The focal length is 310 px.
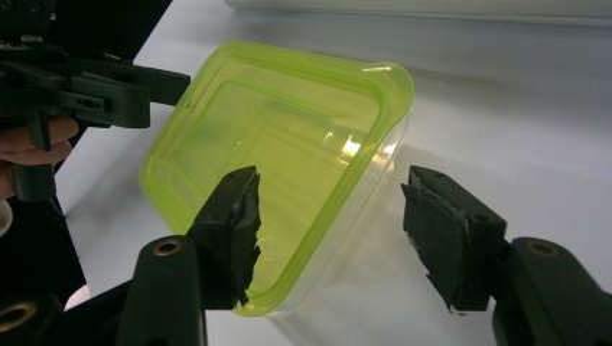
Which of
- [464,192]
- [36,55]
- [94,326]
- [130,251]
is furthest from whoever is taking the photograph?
[130,251]

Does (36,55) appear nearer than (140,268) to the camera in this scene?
No

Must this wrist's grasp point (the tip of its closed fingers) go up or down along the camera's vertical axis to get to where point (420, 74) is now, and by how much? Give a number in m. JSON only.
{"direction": "up", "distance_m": 0.061}

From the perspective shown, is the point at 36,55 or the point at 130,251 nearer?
the point at 36,55

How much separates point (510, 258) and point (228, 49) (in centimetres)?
19.0

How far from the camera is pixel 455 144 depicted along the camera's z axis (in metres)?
0.147

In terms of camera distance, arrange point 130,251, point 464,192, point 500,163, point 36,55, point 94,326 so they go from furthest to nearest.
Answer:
point 130,251, point 36,55, point 500,163, point 464,192, point 94,326

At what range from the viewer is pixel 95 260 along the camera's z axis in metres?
0.290

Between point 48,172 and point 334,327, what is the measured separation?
0.245 m

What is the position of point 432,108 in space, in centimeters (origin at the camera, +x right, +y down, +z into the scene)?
(6.5, -3.3, 16.0)

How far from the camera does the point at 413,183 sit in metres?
0.098

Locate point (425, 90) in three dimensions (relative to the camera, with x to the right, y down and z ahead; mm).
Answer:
(64, -44, 166)

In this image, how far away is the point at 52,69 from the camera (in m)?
0.205

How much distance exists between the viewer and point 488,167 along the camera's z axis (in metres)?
0.135

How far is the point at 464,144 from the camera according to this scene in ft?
0.474

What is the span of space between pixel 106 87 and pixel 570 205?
0.220 meters

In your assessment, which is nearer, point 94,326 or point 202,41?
point 94,326

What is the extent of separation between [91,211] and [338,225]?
30.0 cm

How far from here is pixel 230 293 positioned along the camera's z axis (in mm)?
74

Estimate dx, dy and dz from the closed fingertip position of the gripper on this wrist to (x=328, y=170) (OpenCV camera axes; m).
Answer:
(0.004, -0.008, 0.065)

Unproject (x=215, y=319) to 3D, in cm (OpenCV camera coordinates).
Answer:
(-5.3, 8.8, 18.6)

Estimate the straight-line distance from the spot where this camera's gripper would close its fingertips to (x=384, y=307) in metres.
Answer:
0.064

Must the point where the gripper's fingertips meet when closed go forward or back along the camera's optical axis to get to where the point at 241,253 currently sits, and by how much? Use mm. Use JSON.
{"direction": "back", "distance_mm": 34}

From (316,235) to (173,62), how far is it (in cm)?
33.5

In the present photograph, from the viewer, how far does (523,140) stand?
131 millimetres

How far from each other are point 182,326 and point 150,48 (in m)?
0.454

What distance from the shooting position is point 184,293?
2.18 inches
